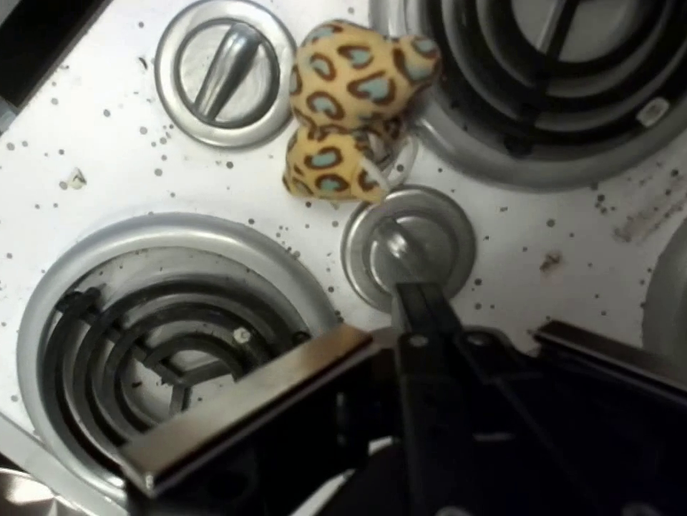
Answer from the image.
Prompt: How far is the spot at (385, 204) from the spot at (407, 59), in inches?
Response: I'd say 2.4 in.

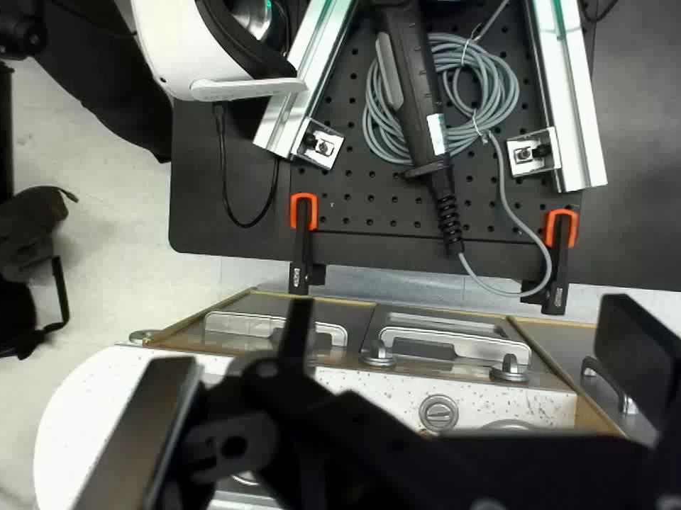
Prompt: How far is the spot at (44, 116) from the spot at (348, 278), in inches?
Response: I'd say 34.6 in.

